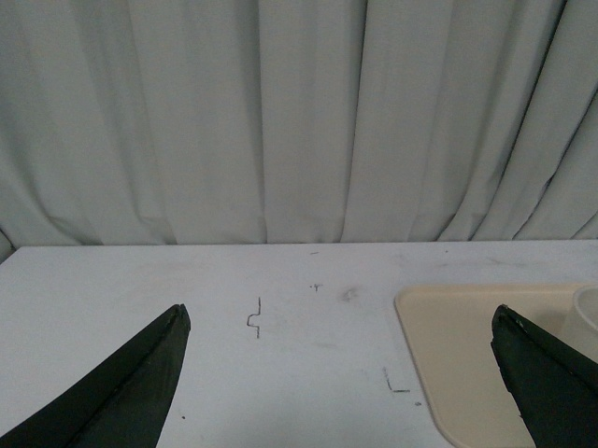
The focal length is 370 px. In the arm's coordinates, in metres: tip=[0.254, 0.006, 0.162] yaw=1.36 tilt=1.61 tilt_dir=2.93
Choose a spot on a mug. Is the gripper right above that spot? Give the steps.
Mug: pixel (588, 322)
Where the gripper would land: below the image
Offset right in the image ~ 0.251 m
Offset up in the image ~ 0.169 m
Image right, in the arm's axes = (cos(yaw), sin(yaw)) = (cos(1.36), sin(1.36)) = (0.209, 0.978)
Image up, in the arm's axes = (-sin(yaw), cos(yaw)) = (-0.978, 0.209)
Move = offset right * image right + offset up * image up = 0.251 * (0.209, 0.978) + 0.169 * (-0.978, 0.209) = (-0.113, 0.281) m
New position = tip + move = (0.254, 0.006) + (-0.113, 0.281) = (0.141, 0.287) m
Length of the move = sqrt((-0.113)**2 + 0.281**2) = 0.303 m
Lined up (within 0.02 m)? 0.303 >= 0.02, so no
